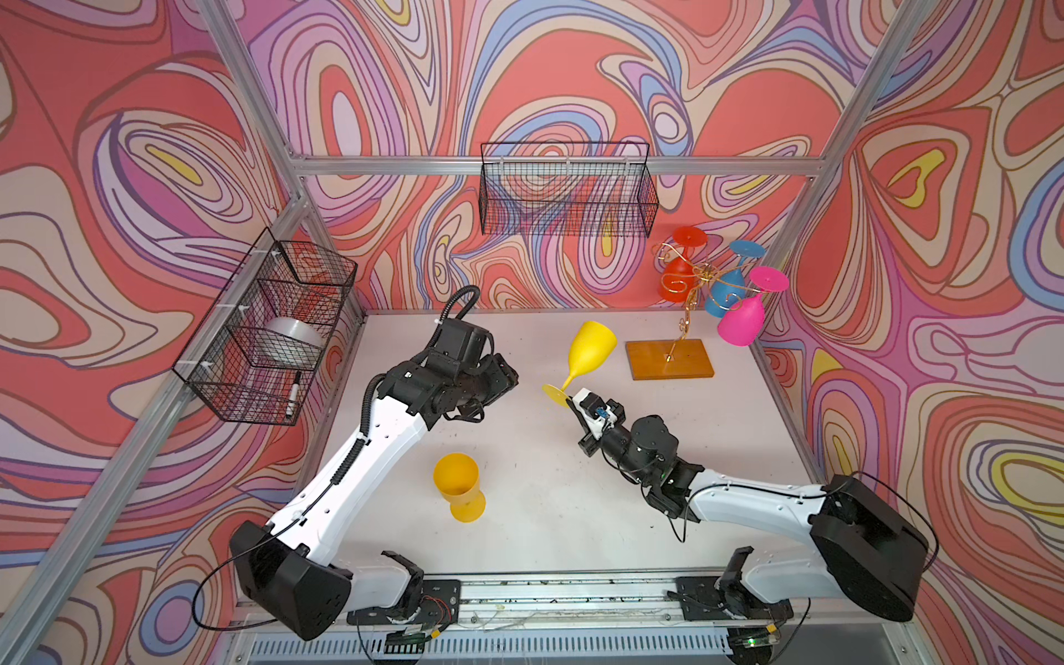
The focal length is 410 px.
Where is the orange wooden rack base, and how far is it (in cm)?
(673, 358), 110.5 cm
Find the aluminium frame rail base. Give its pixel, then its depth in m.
(611, 618), 0.739 m
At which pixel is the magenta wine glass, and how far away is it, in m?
(742, 322), 0.890 m
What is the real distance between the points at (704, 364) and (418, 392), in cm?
86.2
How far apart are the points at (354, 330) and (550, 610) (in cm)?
94.3
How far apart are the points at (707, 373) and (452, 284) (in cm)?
76.2
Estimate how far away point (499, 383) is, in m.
0.665
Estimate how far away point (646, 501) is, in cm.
64.0
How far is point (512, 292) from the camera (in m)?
1.235
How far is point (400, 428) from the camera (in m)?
0.470
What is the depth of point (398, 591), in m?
0.621
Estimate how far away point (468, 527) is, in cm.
85.0
